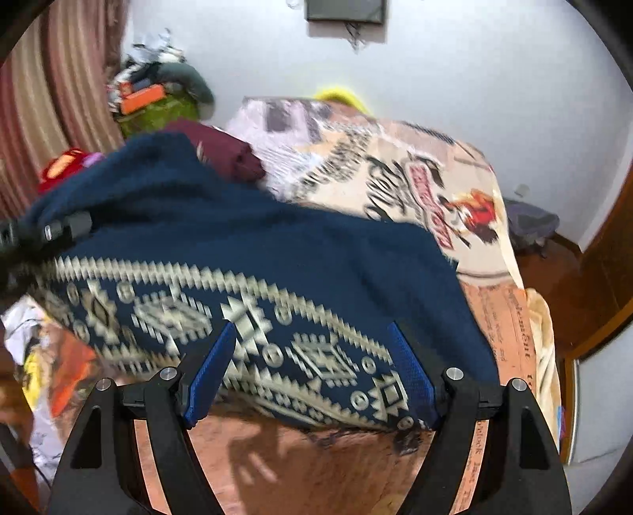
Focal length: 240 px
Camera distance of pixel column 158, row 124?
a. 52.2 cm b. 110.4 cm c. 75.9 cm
b. 110.4 cm
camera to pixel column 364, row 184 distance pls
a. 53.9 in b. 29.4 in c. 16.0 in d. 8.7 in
c. 16.0 in
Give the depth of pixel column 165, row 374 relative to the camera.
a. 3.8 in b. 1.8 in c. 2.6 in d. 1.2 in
c. 2.6 in
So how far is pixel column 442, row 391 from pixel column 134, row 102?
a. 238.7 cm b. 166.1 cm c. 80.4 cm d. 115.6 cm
b. 166.1 cm
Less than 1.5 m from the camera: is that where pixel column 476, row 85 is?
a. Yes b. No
a. Yes
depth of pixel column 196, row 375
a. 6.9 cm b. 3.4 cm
a. 6.9 cm
